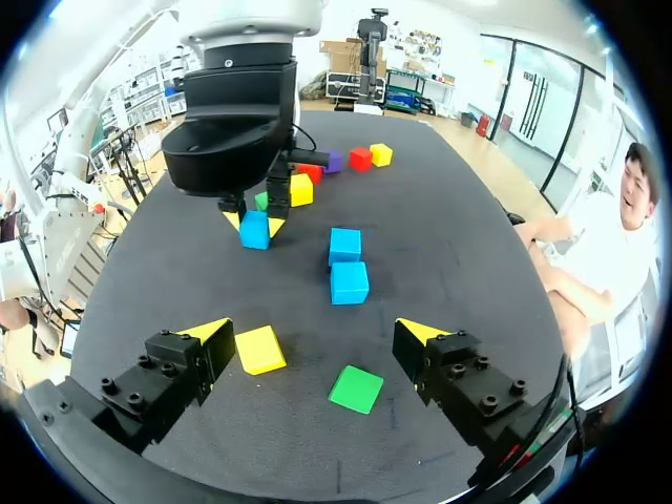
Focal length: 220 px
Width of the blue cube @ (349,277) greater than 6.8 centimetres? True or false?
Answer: False.
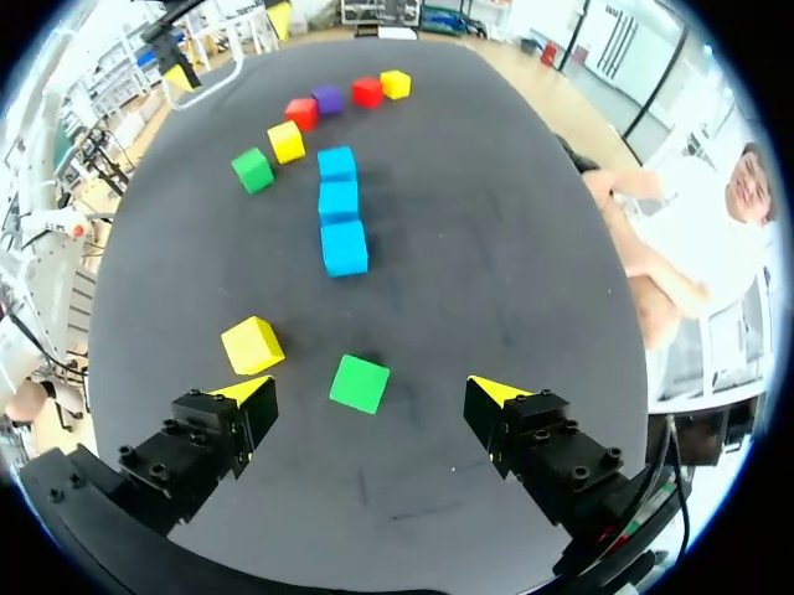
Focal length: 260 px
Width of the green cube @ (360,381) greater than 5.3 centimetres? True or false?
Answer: False.
